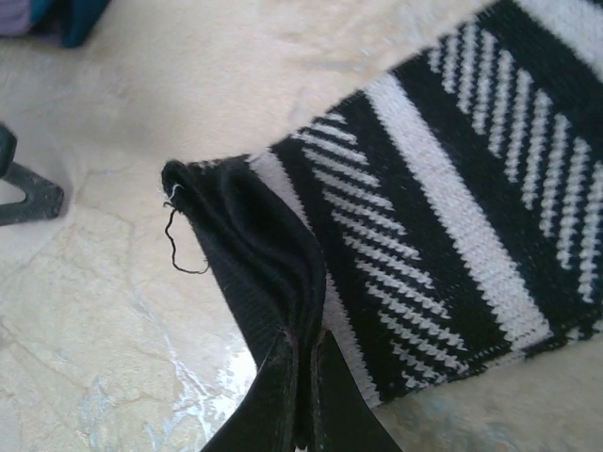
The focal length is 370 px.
(1) Can you tell if the spot at [216, 151] is more than 33 cm away from the camera? Yes or no?
Solution: No
(2) Find the distance between the striped sock seen at [452, 235] and the camera.
Solution: Roughly 9.5 cm
(3) Judging from the image, how far is the striped sock seen at [452, 235] from the spot at [110, 337]?
Solution: Roughly 13.9 cm
